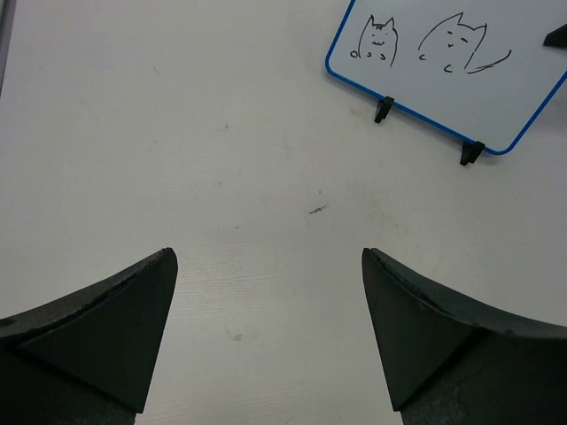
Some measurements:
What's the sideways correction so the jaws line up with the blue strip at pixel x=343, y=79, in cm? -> Just about 8.9 cm to the right.
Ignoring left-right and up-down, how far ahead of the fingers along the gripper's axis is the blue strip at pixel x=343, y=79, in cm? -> 39.7 cm in the pointing direction.
